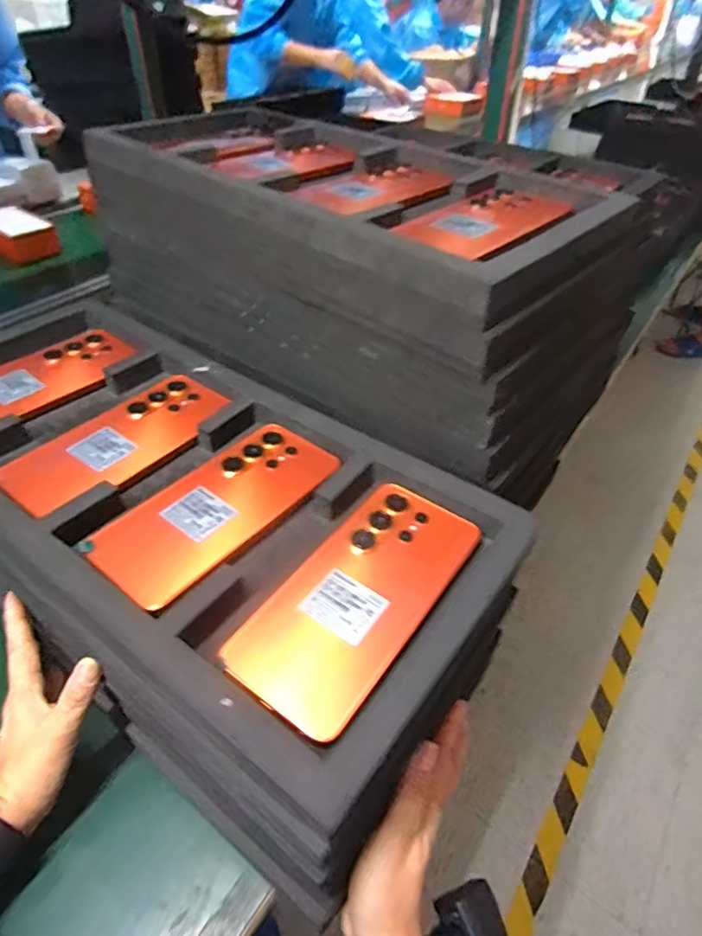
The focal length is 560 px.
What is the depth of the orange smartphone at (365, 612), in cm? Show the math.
Edges: (427, 499), (267, 709)
True span across the line of sight ≈ 15.6 cm
Span in the image = √((427 - 267)² + (709 - 499)²) = 264 px
Depth = focal length · true span / span in the image = 560 · 15.6 / 264 = 33.1 cm
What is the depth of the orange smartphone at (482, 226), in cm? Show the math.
Edges: (391, 231), (572, 210)
True span across the line of sight ≈ 14.3 cm
Span in the image = √((572 - 391)² + (231 - 210)²) = 182 px
Depth = focal length · true span / span in the image = 560 · 14.3 / 182 = 44.0 cm
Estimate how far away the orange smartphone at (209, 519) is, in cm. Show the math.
Edges: (112, 583), (303, 438)
True span across the line of sight ≈ 16.3 cm
Span in the image = √((303 - 112)² + (583 - 438)²) = 240 px
Depth = focal length · true span / span in the image = 560 · 16.3 / 240 = 38.0 cm
